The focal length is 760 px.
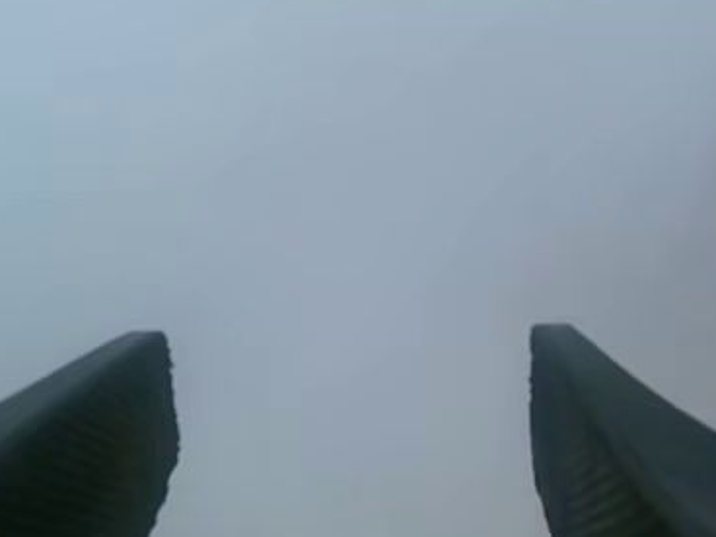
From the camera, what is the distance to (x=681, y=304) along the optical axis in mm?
437

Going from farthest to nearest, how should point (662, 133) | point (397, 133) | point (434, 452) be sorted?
1. point (434, 452)
2. point (662, 133)
3. point (397, 133)

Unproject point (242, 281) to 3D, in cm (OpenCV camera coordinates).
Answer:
(-5.1, 0.5, 35.1)

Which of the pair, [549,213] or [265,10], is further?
[549,213]

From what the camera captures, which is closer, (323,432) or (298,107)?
(298,107)

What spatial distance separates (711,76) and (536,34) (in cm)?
11.2

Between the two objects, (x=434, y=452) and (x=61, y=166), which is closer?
(x=61, y=166)

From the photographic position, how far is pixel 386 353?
390 mm

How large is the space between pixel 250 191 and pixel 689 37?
9.15 inches

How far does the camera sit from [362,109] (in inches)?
12.93

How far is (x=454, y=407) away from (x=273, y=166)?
0.573ft

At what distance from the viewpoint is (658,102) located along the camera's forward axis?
372mm

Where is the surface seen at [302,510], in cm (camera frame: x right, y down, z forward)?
(-2.8, 12.8, 42.2)

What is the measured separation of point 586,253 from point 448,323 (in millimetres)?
84

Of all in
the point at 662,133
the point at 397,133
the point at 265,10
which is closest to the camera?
the point at 265,10

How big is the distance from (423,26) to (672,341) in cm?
25.5

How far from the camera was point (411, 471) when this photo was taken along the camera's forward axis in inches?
17.00

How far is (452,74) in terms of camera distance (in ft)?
1.092

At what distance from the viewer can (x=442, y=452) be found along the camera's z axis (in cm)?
43.3

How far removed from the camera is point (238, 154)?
32.3 cm

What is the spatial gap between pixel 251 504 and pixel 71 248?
0.168 metres

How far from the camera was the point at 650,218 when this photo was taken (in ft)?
1.320

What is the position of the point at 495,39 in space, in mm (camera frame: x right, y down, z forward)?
(62, -104, 331)
